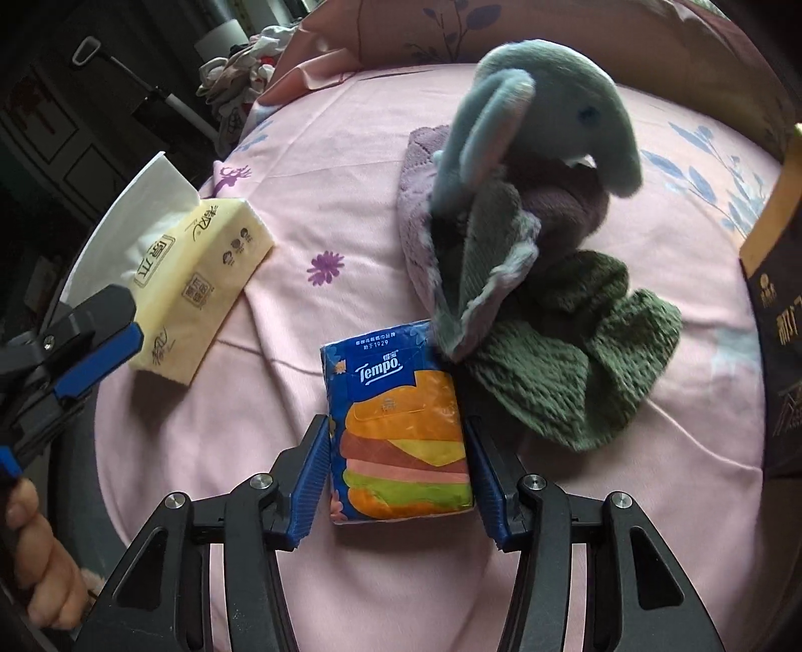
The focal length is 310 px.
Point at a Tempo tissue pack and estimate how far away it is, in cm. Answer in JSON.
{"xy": [401, 427], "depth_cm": 10.0}
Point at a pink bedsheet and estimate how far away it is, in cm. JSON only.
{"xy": [326, 151], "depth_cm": 23.4}
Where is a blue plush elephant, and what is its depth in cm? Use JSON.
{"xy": [542, 111], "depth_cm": 8.1}
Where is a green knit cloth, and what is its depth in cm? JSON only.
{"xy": [577, 351], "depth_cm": 10.1}
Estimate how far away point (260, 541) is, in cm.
5.5
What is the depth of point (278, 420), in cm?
14.2
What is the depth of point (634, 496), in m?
0.086
